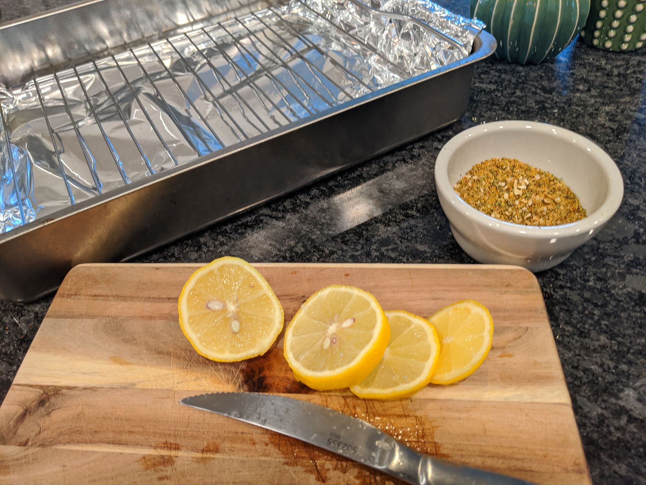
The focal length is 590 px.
Measured across, the lemon slice at (230, 311) comes to 5 centimeters.
In this photo, of the metal rack bar at (54, 143) and the lemon slice at (230, 311), the one closer to the camera is the lemon slice.
The distance separating the metal rack bar at (54, 143) and the lemon slice at (230, 311) is roughly 20 centimeters.
